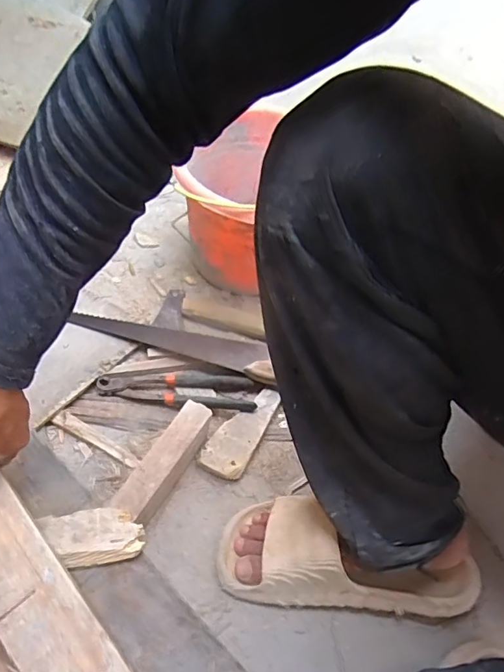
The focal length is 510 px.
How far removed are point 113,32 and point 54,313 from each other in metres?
0.172

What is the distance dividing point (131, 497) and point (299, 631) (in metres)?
0.242

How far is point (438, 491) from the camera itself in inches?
18.53

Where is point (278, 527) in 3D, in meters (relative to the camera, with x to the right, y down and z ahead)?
(0.028, 0.228, 0.575)

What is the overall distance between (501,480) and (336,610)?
0.835 ft

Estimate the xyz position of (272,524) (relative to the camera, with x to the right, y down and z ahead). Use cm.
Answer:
(2.1, 22.7, 58.3)

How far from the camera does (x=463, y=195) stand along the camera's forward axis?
1.019ft

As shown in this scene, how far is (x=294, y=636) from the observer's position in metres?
0.543

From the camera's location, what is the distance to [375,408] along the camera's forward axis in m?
0.386

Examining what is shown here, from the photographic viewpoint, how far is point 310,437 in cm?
46.4

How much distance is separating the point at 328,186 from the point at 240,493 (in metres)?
0.463

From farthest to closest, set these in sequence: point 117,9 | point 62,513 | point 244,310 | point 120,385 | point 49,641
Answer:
point 244,310 → point 120,385 → point 62,513 → point 49,641 → point 117,9

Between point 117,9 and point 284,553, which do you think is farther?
point 284,553

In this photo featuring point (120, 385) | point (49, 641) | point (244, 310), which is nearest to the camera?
point (49, 641)

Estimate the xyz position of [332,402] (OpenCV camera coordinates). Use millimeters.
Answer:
(60, 57, 408)

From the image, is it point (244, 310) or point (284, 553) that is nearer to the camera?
point (284, 553)

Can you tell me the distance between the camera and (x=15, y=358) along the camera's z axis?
333 millimetres

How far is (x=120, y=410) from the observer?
68.0cm

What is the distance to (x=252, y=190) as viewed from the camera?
3.022 ft

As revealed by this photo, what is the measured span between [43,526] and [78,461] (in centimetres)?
21.5

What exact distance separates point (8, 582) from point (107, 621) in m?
0.095

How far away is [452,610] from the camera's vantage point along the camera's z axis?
1.830 feet
